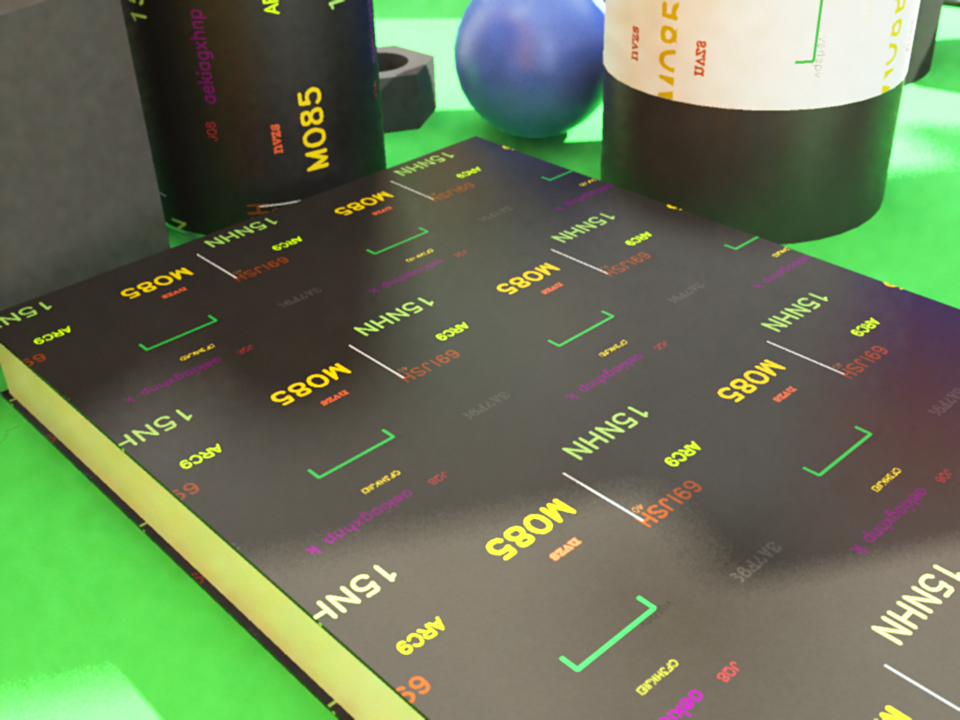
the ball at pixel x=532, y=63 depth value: 13.8 inches.
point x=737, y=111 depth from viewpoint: 11.5 inches.
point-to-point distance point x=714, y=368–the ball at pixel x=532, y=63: 6.5 inches.
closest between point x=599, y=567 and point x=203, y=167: Point x=599, y=567.
